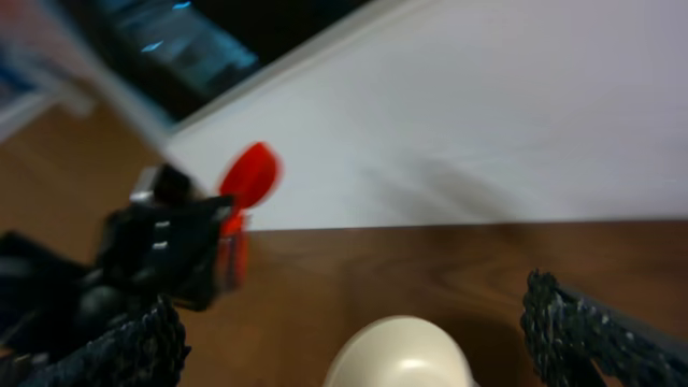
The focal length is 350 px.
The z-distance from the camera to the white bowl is 0.42 metres.
